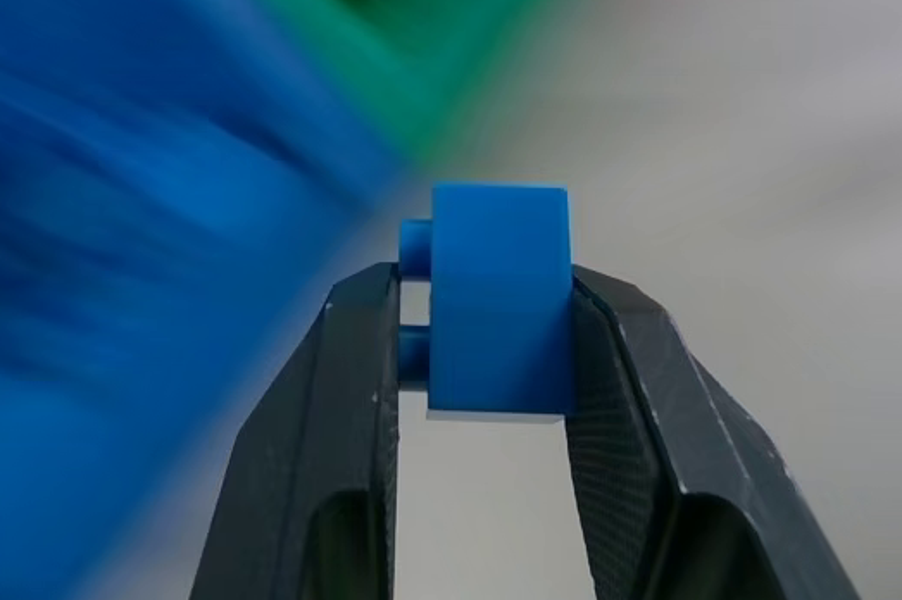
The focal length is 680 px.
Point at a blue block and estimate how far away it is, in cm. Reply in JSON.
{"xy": [501, 238], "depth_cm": 8.8}
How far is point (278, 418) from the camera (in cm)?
6.6
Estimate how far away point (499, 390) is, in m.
0.082
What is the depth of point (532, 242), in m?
0.087
